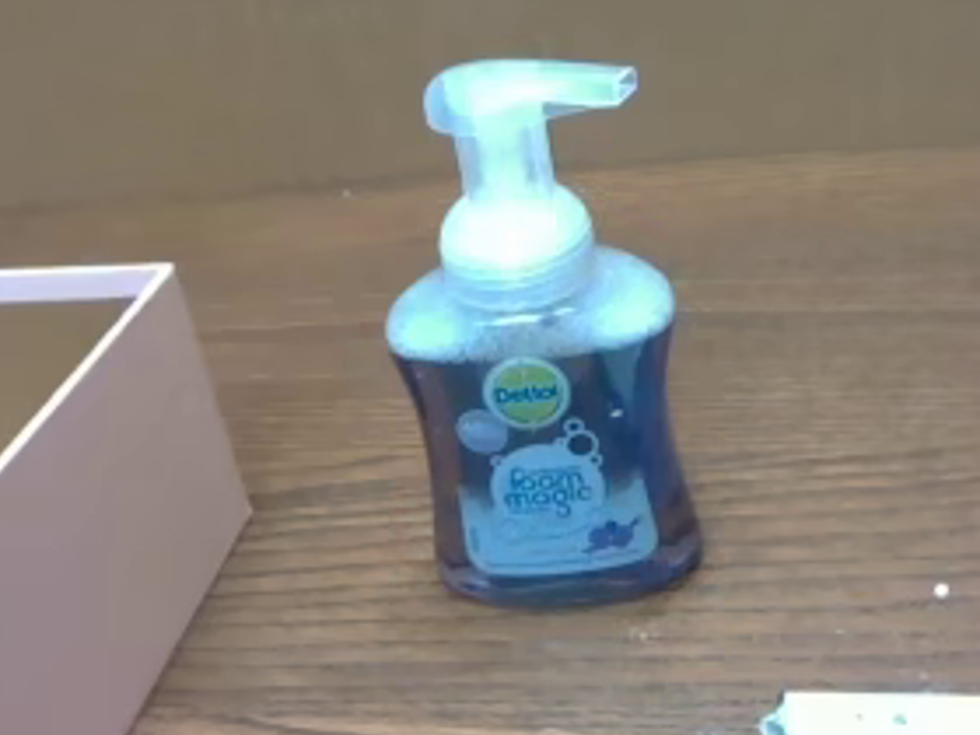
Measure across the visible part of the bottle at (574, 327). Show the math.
Physical size ≈ 8.0 cm
Endpoints: (394, 348), (672, 317)
Size in pixels = √((672 - 394)² + (348 - 317)²) = 280 px
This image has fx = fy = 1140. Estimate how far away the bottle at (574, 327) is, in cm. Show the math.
Depth = focal length × physical size / size in pixels = 1140 × 8.0 / 280 = 32.6 cm
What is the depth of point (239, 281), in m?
0.591
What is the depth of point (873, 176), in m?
0.588
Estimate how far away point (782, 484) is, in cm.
38.7
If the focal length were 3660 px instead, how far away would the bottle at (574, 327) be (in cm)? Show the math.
Depth = focal length × physical size / size in pixels = 3660 × 8.0 / 280 = 104.6 cm
